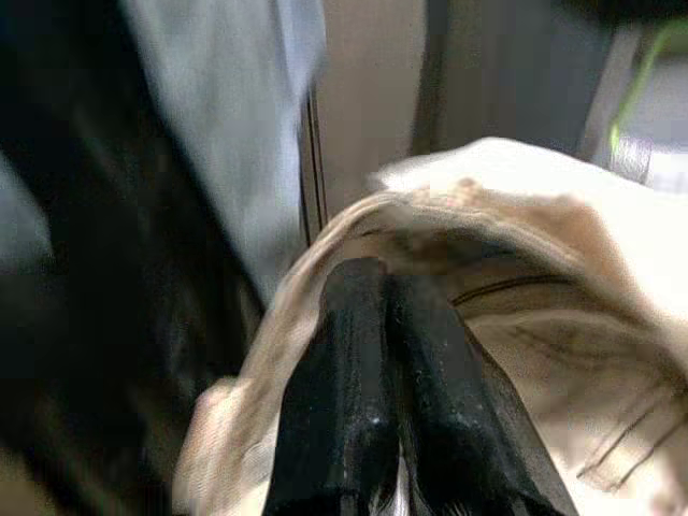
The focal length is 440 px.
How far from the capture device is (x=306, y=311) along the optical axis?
0.120m

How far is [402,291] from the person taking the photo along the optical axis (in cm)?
7.9

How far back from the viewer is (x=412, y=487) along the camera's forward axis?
2.46 inches

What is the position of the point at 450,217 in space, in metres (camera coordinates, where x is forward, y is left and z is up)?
(0.106, -0.028, 0.008)

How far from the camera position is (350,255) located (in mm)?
109

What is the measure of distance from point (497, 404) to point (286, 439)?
0.097 ft

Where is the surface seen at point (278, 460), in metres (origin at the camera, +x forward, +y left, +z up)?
(0.058, 0.008, -0.028)

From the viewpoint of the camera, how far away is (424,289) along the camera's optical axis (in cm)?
7.9

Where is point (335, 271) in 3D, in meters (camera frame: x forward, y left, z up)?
(0.091, 0.000, -0.004)

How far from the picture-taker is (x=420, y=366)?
64 millimetres

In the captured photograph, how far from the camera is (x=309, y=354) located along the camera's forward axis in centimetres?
6.9

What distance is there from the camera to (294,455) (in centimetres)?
5.6

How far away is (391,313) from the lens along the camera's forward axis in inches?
3.04
